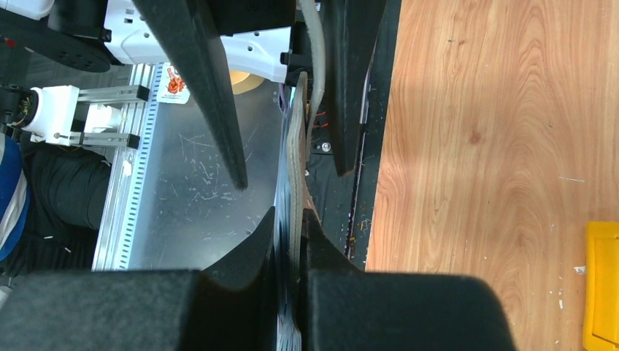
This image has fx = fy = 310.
Pick the nearer of pixel x=550, y=221 and pixel x=389, y=108.
=> pixel x=550, y=221
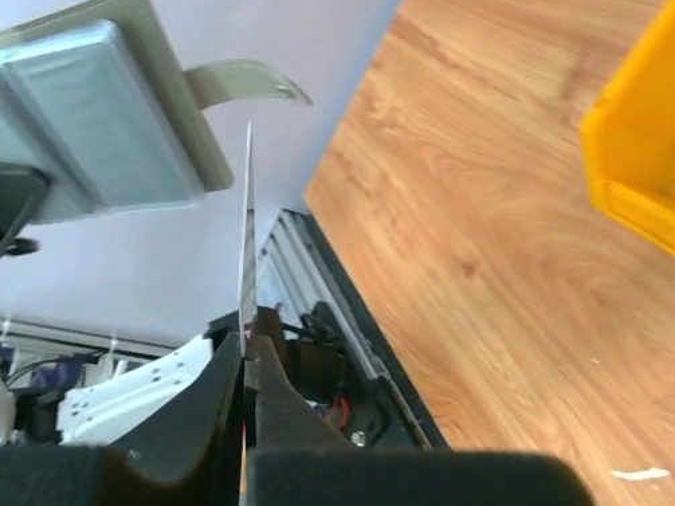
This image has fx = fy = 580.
Pick the nearer of pixel x=227, y=393 and pixel x=507, y=7.
=> pixel x=227, y=393
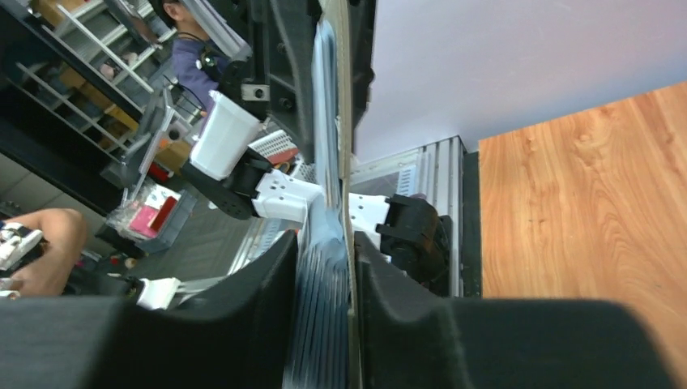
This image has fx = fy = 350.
Pick the nearer of pixel x=137, y=200 and pixel x=19, y=251.
=> pixel x=19, y=251
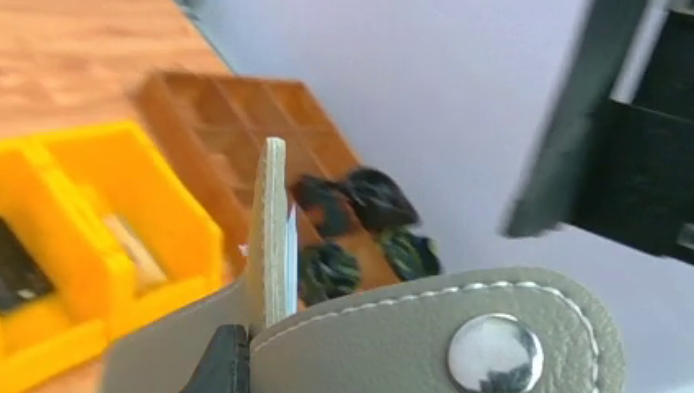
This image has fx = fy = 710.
Pick the nearer of pixel x=10, y=295 and pixel x=325, y=79.
=> pixel x=10, y=295
